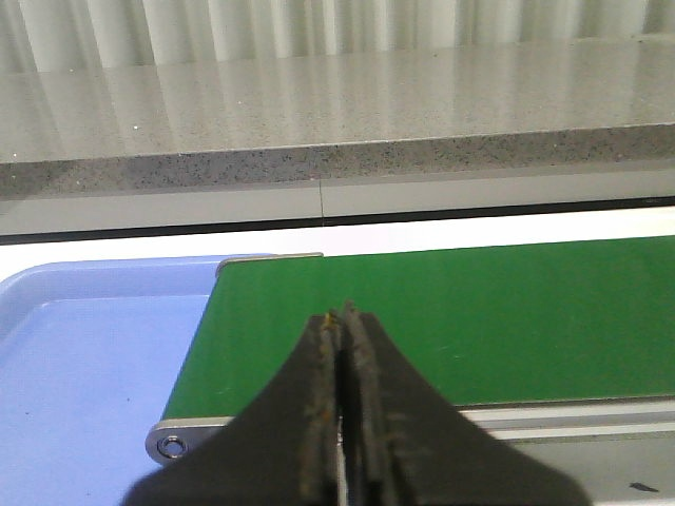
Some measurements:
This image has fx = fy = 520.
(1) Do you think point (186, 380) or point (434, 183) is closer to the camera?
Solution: Point (186, 380).
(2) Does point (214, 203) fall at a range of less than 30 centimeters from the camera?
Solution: No.
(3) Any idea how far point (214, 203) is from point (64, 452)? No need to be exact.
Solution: 31 centimeters.
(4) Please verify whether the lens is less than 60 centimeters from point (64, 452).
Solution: Yes.
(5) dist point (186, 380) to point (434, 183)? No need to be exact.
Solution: 37 centimeters.
